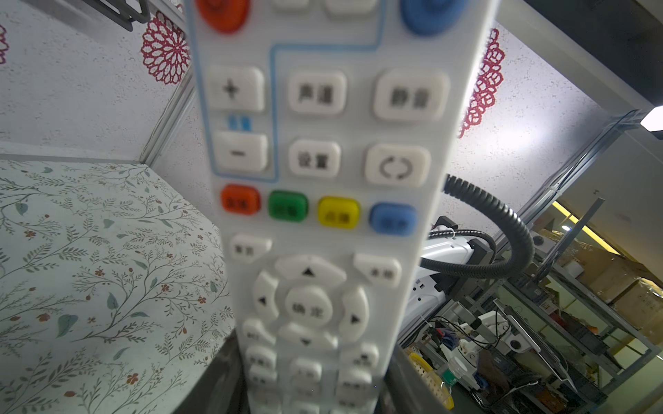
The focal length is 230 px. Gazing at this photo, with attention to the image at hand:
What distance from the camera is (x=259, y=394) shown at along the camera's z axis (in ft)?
0.26

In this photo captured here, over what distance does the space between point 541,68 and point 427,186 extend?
0.86m

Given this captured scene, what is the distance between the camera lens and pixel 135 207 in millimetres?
583

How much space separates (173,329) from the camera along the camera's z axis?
411 millimetres

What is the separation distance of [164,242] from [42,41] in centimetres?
41.9

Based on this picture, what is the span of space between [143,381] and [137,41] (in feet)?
2.22

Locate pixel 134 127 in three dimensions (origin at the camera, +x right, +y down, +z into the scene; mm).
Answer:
(-537, -220, 705)

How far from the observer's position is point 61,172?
51.1cm

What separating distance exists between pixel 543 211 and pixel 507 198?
0.340ft

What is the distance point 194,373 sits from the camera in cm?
37.8

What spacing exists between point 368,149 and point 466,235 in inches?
17.28

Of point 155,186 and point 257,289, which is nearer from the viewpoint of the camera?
point 257,289

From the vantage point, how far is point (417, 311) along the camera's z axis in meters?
0.44

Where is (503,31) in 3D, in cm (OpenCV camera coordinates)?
(50.1, -42.0, 60.0)

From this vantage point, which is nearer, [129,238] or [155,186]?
[129,238]

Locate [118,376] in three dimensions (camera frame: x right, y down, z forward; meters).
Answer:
(-0.260, 0.217, 0.312)

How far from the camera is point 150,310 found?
411mm

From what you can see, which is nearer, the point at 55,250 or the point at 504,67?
the point at 55,250

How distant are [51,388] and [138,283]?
7.14 inches

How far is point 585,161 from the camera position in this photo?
614 mm

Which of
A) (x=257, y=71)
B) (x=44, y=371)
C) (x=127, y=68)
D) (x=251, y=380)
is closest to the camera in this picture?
(x=257, y=71)

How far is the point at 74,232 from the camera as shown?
0.43 meters

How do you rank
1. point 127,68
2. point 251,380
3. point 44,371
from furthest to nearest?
point 127,68, point 44,371, point 251,380
